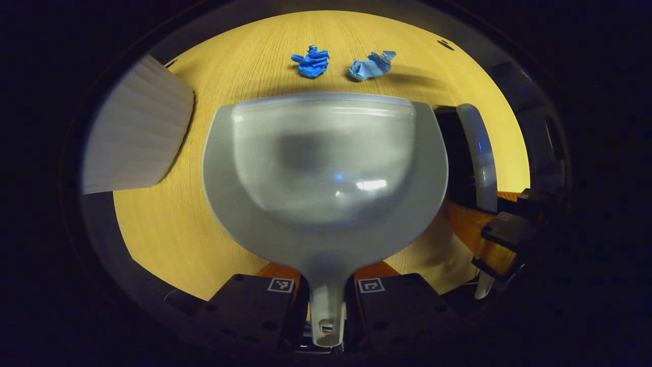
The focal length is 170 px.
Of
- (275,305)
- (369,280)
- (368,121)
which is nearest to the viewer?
(275,305)

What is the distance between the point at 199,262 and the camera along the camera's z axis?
6.01 inches

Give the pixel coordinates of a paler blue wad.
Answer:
(370, 66)

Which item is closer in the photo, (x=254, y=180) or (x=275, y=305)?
(x=275, y=305)

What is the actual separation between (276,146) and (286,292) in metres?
0.12

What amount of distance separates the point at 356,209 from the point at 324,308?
9.1 centimetres

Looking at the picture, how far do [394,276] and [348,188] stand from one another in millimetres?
82

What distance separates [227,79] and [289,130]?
15.3 centimetres

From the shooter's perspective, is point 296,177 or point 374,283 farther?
point 296,177

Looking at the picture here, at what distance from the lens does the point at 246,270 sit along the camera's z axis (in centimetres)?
15.4

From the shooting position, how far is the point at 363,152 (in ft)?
0.42

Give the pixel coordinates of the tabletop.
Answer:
(168,239)

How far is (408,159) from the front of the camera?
125 millimetres

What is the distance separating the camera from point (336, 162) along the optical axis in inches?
5.06

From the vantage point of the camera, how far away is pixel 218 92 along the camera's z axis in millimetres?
144

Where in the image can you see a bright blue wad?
(310,62)

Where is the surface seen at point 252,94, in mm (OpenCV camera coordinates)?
(-83, -120, 145)

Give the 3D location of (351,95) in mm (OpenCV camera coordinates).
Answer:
(21, -86, 115)

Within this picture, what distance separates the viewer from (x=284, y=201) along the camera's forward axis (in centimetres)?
12.9

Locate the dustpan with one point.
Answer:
(326, 168)

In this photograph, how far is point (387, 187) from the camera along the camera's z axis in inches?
5.05
